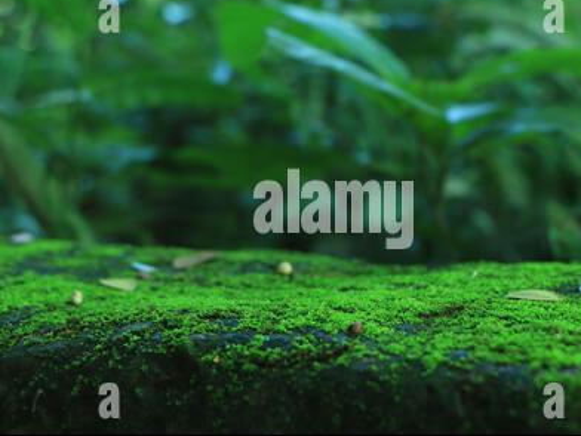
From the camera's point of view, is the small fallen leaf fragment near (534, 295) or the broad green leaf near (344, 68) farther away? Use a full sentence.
Between the broad green leaf near (344, 68) and the small fallen leaf fragment near (534, 295), the more distant from the lens is the broad green leaf.
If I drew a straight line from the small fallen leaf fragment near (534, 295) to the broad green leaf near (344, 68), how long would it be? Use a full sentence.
A string stretched from the small fallen leaf fragment near (534, 295) to the broad green leaf near (344, 68) would measure 23.3 cm.
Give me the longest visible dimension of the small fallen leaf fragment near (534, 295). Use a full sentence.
The estimate for the length of the small fallen leaf fragment near (534, 295) is 2.9 cm.
